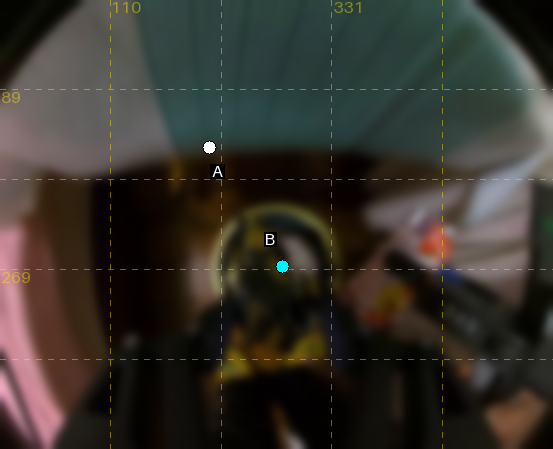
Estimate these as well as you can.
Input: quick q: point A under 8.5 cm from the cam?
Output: No.
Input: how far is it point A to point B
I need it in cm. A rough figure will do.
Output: 8 cm.
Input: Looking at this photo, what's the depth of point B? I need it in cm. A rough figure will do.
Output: 10 cm.
